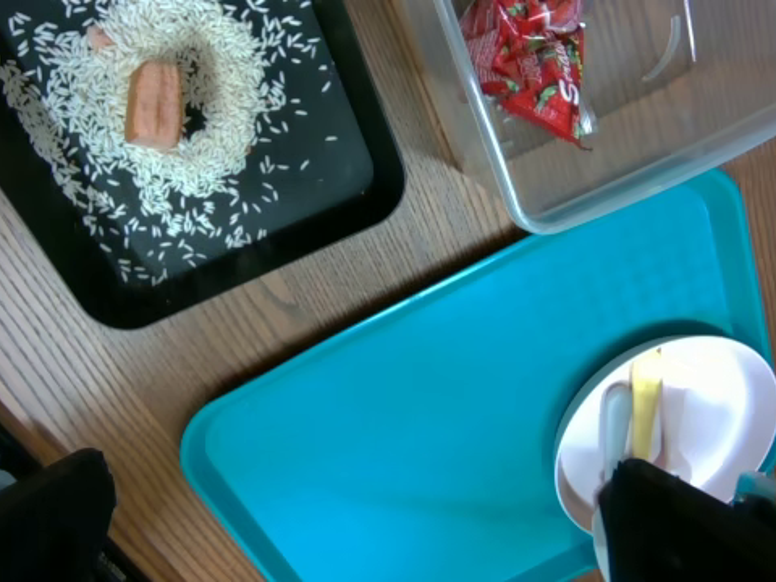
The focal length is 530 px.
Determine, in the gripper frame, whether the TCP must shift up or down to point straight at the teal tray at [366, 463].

down

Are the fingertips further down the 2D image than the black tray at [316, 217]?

yes

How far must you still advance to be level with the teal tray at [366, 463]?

about 220 mm

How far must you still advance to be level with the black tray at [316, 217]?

about 232 mm

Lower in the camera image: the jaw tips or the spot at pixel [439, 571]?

the spot at pixel [439, 571]

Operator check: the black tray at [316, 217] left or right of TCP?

left

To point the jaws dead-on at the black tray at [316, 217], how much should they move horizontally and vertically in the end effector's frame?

28 mm to the left; 26 mm down

